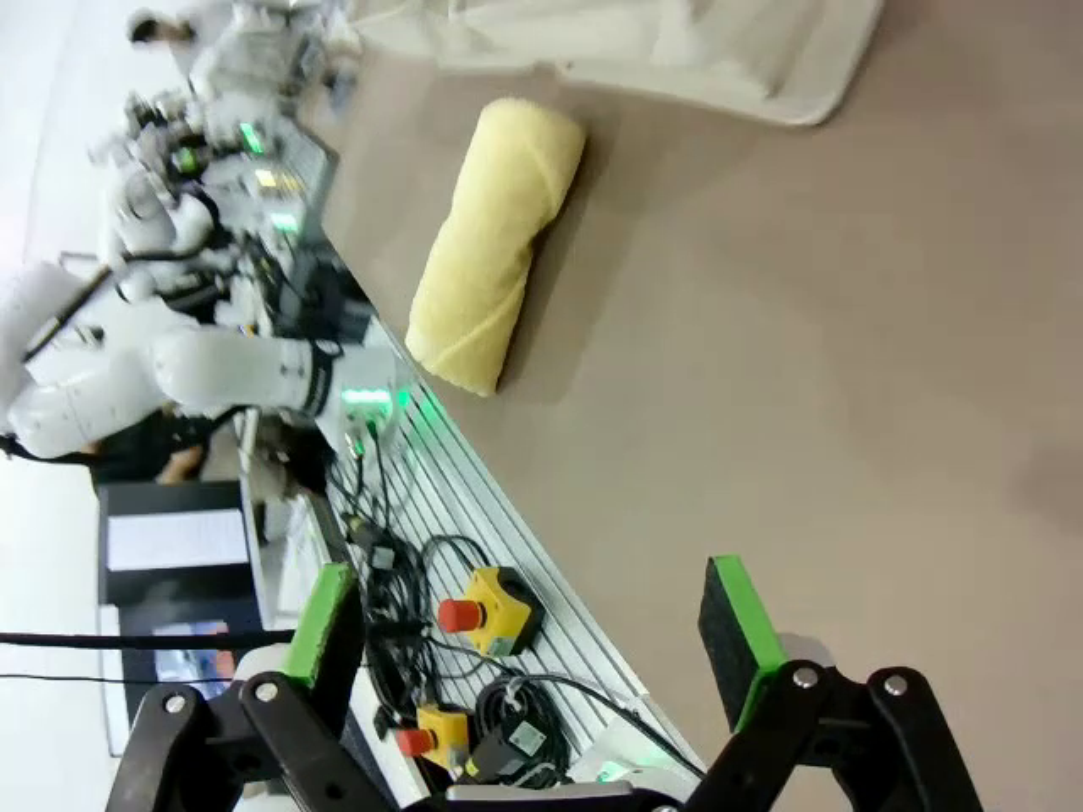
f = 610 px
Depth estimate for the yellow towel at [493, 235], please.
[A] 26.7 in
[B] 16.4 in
[B] 16.4 in
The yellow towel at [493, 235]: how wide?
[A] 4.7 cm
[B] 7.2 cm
[B] 7.2 cm
